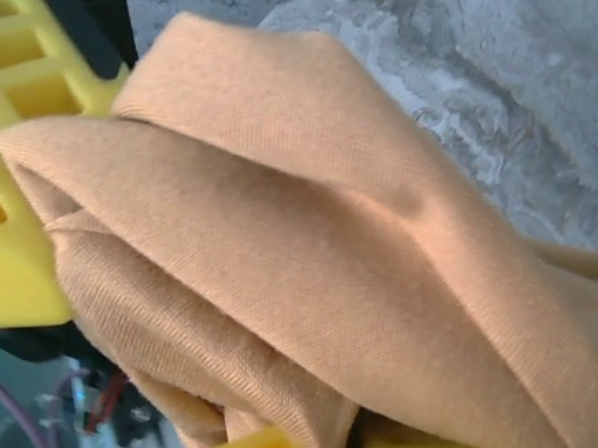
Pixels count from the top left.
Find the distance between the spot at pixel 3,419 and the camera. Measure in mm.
579 millimeters, roughly.
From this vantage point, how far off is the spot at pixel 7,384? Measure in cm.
Roughly 60 centimeters from the viewpoint.
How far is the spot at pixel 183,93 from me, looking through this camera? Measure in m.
I'd say 0.08 meters.
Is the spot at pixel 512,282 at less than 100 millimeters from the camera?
Yes
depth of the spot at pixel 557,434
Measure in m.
It's roughly 0.06 meters from the lens.
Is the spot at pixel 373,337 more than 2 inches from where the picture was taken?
Yes
